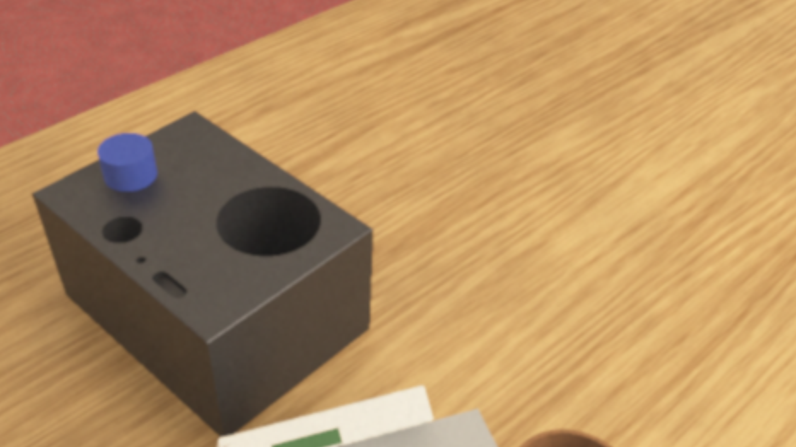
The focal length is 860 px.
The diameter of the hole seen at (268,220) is 1.9 in.
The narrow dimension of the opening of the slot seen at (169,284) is 0.3 in.
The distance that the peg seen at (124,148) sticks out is 0.6 in.
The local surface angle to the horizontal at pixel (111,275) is 89°.
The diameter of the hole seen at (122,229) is 0.7 in.
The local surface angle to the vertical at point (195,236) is 90°.
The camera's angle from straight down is 48°.
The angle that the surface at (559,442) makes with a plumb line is 1°.
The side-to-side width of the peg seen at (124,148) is 1.0 in.
